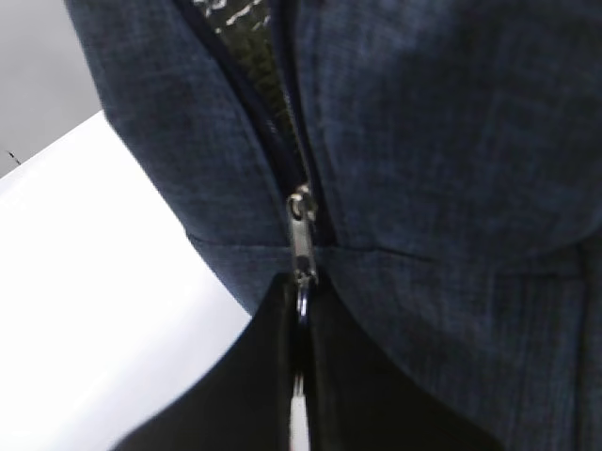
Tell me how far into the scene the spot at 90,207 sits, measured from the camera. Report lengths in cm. 41.6 cm or so.
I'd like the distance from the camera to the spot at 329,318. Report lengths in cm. The depth is 9.3 cm.
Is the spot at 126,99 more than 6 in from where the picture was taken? Nope
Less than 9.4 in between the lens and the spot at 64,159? Nope
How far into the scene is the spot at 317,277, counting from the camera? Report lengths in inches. The camera is 4.4 in from the spot at 317,277.
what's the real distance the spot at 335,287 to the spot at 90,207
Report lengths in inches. The distance is about 14.1 in.
